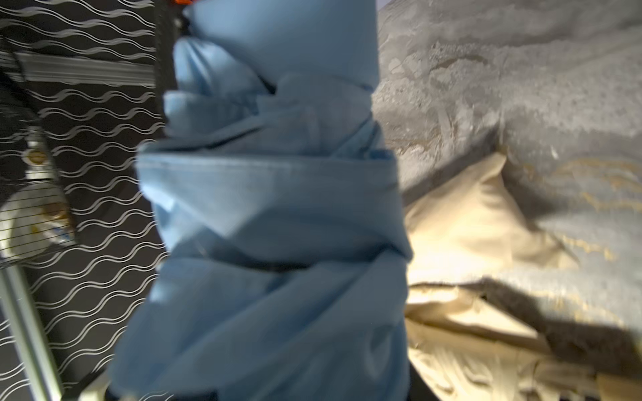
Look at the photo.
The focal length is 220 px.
What is the distance between the camera and the spot at (477, 220) (inches)?
=> Estimated at 6.0in.
how far away is the spot at (433, 64) from the camera in this shot
In inches, please.
=> I'd say 7.6in.
Give me the direct distance from the spot at (433, 64) to the spot at (477, 220). In inches, please.
=> The distance is about 5.0in.
Of the spot at (564, 231) and the spot at (573, 264), which sits deeper in the scene?
=> The spot at (564, 231), it's more distant.
Depth to the spot at (452, 259), please. In inches, please.
=> About 6.7in.
What distance separates the spot at (504, 234) from the camera (inches)?
=> Roughly 5.7in.
Looking at this photo, what's the depth of the spot at (156, 14) (inches)?
=> The spot at (156, 14) sits about 16.1in away.
